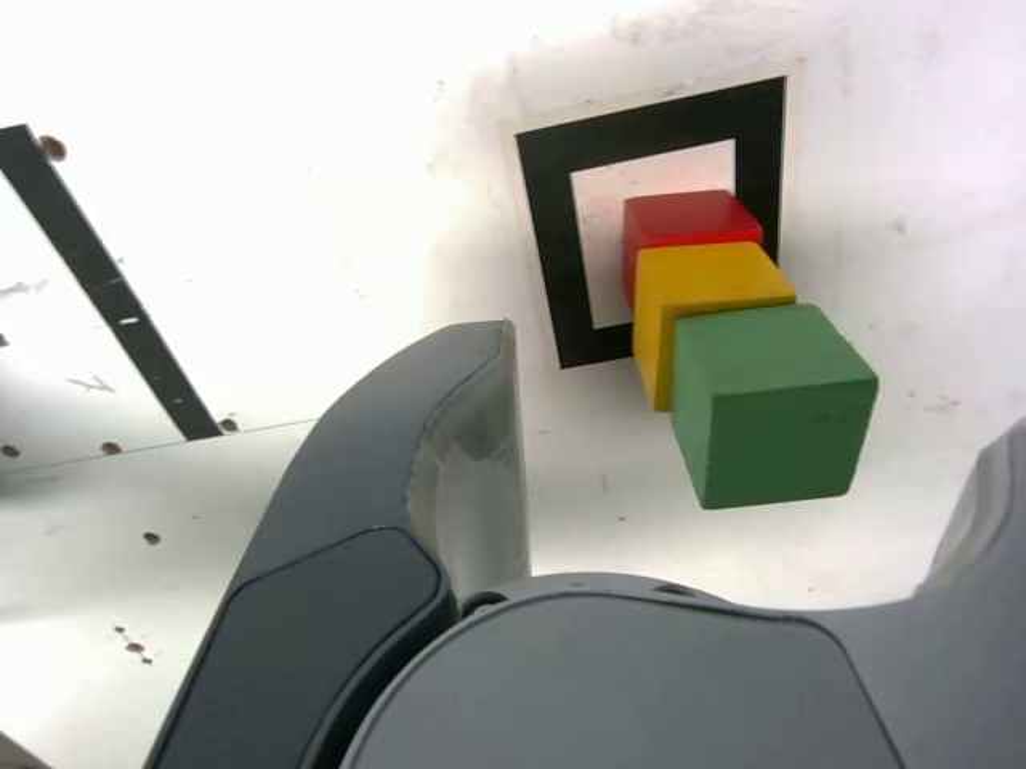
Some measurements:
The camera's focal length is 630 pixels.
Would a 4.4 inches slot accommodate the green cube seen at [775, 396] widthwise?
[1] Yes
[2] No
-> 1
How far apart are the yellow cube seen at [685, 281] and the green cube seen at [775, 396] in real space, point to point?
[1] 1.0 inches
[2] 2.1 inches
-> 2
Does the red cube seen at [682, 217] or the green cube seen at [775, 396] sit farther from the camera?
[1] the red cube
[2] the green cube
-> 1
